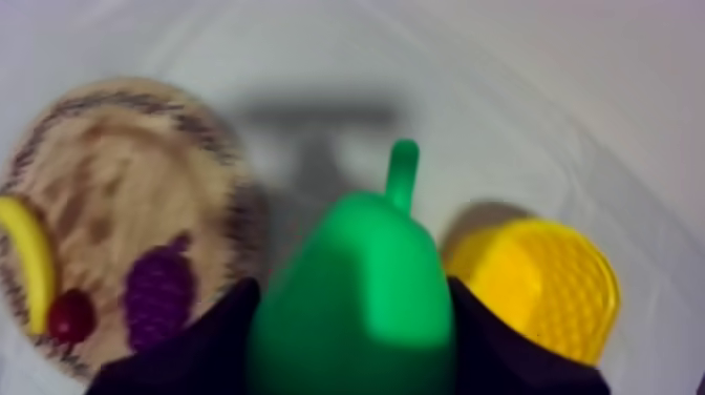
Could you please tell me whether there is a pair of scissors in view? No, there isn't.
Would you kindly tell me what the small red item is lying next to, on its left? It is lying next to the yellow toy banana.
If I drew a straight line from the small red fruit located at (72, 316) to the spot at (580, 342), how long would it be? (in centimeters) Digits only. 50.6
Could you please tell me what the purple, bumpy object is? It appears to be a toy bunch of grapes.
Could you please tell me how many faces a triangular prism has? Five faces.
